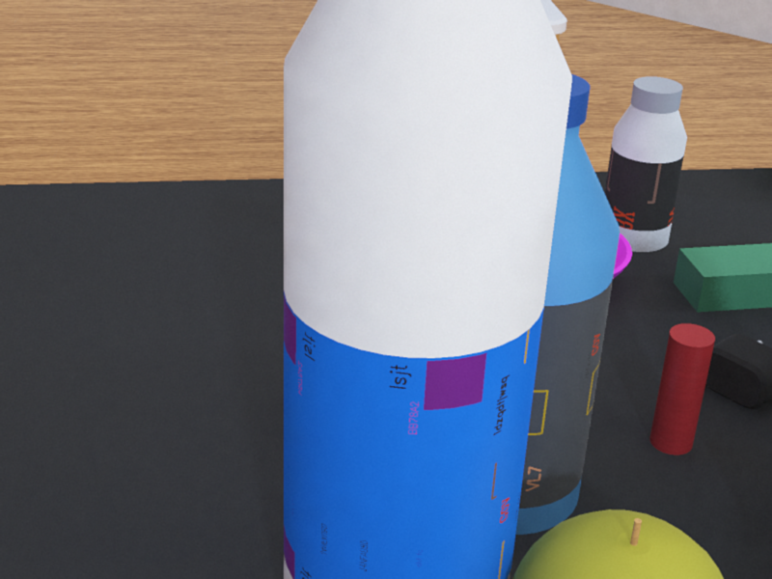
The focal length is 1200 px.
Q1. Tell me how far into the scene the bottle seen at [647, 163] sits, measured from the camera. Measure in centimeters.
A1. 74.1

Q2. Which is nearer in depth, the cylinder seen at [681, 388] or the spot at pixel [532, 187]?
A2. spot at pixel [532, 187]

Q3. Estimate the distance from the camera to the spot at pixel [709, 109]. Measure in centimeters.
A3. 315.7

